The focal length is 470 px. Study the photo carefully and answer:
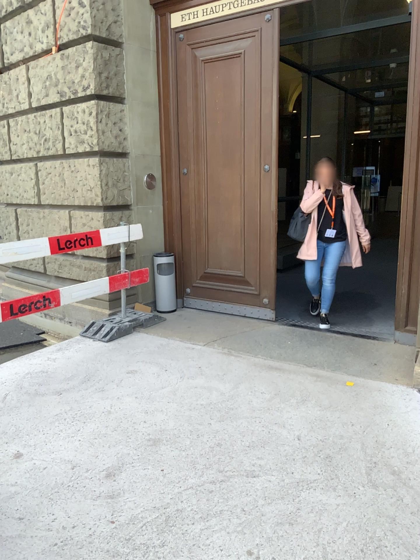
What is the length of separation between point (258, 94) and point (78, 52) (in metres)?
1.73

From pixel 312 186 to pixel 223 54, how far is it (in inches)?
58.8

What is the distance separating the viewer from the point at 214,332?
4289 mm

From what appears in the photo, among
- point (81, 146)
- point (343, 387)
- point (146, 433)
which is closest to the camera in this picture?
point (146, 433)

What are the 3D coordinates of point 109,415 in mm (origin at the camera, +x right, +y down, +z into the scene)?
(-630, 851, 2889)

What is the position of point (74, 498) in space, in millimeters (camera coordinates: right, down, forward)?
(-642, 1037, 2191)

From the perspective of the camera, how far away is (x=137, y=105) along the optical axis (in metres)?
4.79

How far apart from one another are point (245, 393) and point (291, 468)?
2.63ft

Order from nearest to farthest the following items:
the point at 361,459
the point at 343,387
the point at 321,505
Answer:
the point at 321,505 → the point at 361,459 → the point at 343,387

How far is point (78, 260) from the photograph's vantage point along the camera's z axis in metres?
4.72

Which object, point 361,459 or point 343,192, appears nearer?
point 361,459

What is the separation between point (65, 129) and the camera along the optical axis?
4516 millimetres

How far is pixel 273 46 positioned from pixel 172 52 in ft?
3.57

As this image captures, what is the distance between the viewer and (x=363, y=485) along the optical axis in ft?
7.27

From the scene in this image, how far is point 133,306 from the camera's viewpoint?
15.9ft

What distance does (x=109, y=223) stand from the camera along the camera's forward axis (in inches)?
182

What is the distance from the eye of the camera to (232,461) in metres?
2.42

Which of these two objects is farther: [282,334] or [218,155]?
[218,155]

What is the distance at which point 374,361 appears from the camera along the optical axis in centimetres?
353

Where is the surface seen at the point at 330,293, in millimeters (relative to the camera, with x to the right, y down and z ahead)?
(1194, 148, 4656)

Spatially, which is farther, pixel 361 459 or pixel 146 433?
pixel 146 433

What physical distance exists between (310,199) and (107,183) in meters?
1.97

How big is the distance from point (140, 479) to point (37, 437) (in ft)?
2.47
